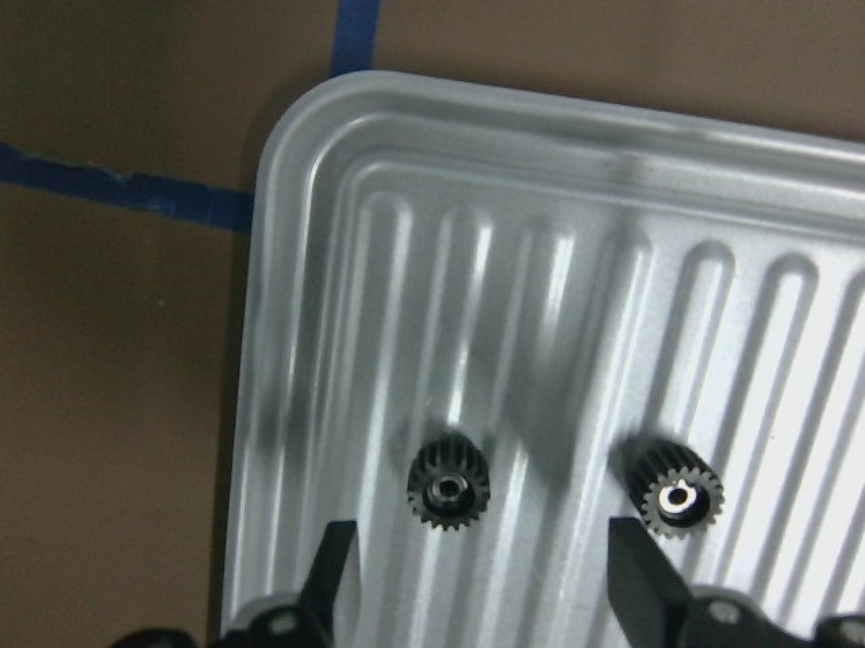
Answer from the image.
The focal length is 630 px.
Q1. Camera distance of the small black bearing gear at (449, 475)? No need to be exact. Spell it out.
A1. One hundred fifty-nine millimetres.

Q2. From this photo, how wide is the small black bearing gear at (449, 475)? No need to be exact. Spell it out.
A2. Twenty-one millimetres.

